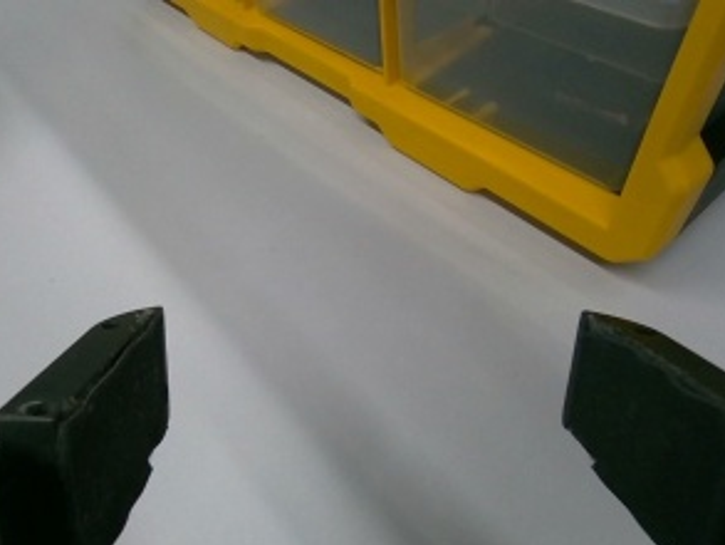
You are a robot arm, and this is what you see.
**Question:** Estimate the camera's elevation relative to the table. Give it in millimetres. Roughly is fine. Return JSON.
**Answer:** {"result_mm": 174}

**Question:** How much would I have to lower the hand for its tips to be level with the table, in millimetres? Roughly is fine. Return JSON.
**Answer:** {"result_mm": 79}

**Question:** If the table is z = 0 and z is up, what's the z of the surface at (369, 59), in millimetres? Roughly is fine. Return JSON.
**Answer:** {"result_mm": 31}

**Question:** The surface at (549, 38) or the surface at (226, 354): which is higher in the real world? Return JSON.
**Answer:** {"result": "surface at (549, 38)"}

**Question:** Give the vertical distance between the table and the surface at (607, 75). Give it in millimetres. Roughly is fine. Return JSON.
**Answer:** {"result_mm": 67}

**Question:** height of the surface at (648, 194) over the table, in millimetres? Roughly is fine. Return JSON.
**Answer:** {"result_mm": 42}

